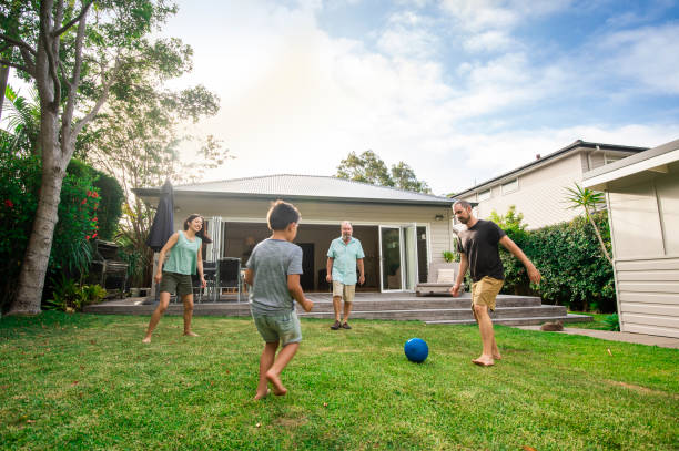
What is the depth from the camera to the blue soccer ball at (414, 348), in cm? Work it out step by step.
Edge pixels: (416, 337), (416, 363)
Physical size parallel to the image plane ≈ 25.1 cm
Size in the image = 363 - 337 = 26 px
Focal length ≈ 330 px
Depth = focal length × physical size / size in the image = 330 × 25.1 / 26 = 318.6 cm
